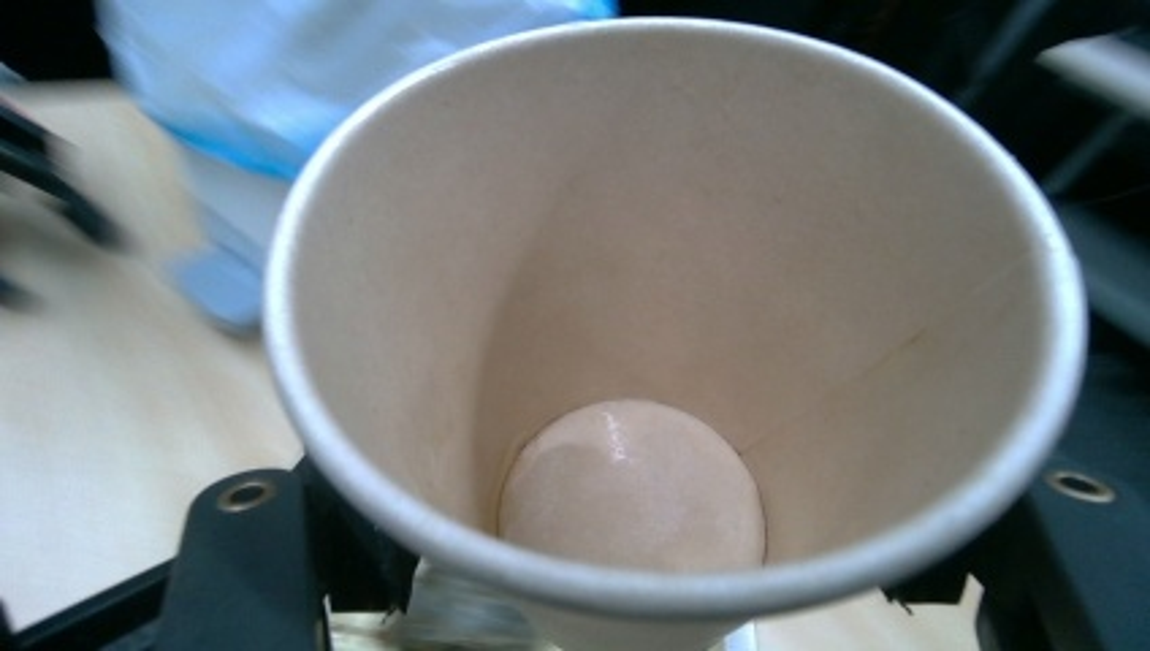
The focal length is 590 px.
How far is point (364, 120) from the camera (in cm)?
7.5
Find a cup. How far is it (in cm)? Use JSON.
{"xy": [679, 272], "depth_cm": 12.5}
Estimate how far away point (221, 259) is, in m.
0.400
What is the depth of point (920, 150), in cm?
7.7
